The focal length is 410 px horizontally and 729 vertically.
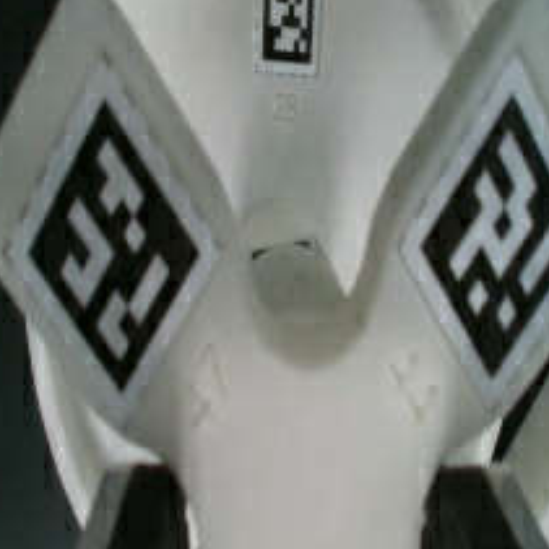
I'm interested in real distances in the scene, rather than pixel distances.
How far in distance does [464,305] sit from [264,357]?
33 mm

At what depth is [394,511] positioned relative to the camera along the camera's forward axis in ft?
0.245

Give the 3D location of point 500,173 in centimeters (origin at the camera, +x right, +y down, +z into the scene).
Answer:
(3.4, -0.9, 6.3)

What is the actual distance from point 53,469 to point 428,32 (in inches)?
7.71

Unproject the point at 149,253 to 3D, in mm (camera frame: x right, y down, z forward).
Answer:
(-19, -2, 64)

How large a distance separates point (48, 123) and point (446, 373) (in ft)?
0.216

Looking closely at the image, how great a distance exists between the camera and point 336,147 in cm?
17.5

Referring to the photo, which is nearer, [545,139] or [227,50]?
[545,139]

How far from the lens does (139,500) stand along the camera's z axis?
0.075 metres

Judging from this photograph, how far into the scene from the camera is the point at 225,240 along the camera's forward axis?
0.065m

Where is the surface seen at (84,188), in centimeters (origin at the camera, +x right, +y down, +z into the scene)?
(-2.8, -0.7, 6.2)

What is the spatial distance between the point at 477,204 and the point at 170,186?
0.154 feet

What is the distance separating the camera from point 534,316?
0.219ft

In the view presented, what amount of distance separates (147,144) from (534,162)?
58 mm

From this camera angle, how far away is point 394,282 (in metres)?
0.066

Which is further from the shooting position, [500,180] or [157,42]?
[157,42]

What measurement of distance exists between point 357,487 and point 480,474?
0.025 m

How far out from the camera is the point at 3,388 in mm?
183

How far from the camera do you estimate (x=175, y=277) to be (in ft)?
0.212

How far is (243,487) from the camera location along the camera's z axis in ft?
0.237
